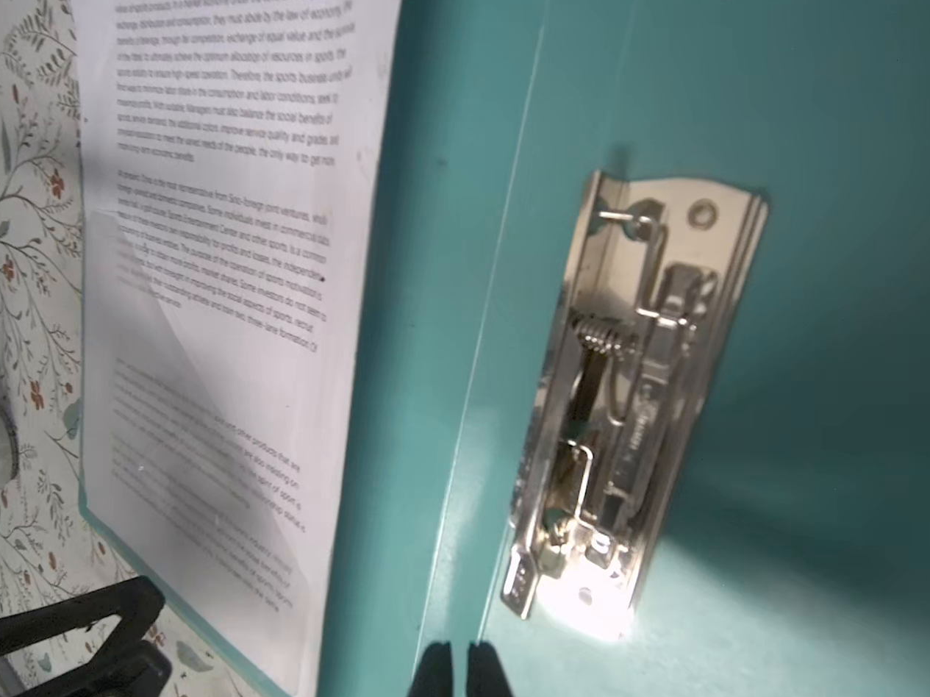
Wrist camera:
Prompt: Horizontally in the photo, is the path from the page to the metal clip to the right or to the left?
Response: Right.

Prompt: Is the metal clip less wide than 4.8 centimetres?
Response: Yep.

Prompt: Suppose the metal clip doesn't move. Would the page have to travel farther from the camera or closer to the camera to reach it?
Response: Closer.

